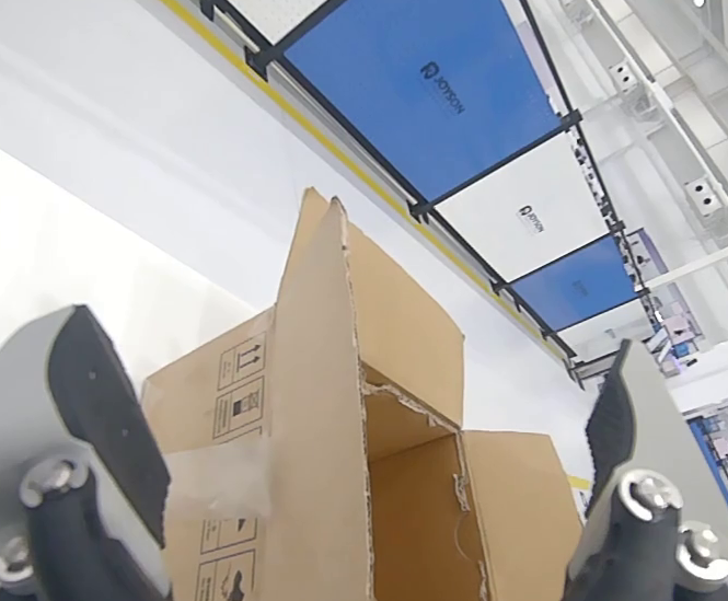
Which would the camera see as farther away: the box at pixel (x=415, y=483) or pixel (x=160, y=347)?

It's the box at pixel (x=415, y=483).

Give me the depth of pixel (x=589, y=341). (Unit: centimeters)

591.9 centimeters, roughly.

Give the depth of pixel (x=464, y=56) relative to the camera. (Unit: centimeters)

Close to 256.6 centimeters.

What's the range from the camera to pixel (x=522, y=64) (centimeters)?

264.8 centimeters from the camera.

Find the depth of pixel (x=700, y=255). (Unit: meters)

I'd say 7.424 meters.

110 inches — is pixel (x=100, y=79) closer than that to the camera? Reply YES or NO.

YES

